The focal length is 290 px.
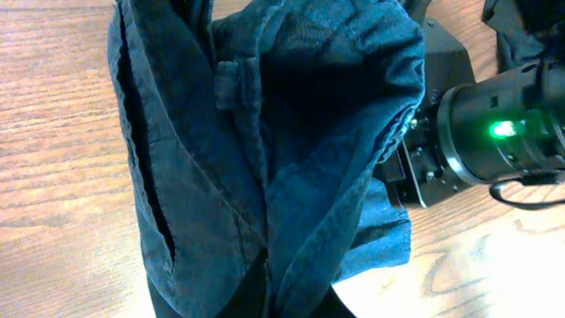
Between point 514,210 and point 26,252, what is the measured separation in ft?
1.886

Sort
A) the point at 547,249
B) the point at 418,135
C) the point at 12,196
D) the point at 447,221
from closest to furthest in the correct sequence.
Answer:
the point at 418,135 < the point at 12,196 < the point at 447,221 < the point at 547,249

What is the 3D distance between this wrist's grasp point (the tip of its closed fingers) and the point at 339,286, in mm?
268

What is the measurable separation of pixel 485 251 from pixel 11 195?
1.777 feet

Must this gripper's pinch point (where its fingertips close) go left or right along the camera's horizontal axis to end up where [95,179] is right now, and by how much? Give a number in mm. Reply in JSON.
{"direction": "left", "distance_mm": 178}

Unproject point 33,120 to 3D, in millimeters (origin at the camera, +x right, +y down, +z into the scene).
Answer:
(-230, -36, 260)

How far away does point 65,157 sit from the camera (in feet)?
0.869

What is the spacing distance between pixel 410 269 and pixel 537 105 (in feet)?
0.927

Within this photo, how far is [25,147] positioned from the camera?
10.12 inches

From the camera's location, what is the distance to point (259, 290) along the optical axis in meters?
0.065

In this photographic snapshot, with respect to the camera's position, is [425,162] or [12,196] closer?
[425,162]

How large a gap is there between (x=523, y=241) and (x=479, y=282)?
0.310ft

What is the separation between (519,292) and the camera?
397 mm

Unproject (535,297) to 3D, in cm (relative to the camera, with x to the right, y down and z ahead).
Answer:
(35.7, 19.5, 40.4)

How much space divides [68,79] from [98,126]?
5.2cm

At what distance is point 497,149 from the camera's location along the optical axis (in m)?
0.143

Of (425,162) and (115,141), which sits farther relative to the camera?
(115,141)

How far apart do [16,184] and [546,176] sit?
1.277 feet

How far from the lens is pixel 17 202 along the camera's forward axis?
253mm

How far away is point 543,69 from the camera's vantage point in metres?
0.125

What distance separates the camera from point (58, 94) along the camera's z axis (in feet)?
0.872

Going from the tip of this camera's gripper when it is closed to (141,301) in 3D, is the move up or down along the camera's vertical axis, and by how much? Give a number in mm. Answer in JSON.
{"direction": "down", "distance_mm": 104}

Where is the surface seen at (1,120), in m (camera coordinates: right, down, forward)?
(-0.253, -0.035, 0.254)

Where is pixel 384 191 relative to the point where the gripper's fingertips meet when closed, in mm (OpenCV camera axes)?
(66, -13, 92)

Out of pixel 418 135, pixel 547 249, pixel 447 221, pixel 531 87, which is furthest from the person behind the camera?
pixel 547 249

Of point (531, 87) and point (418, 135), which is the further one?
point (418, 135)

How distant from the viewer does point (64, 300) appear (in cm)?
25.9
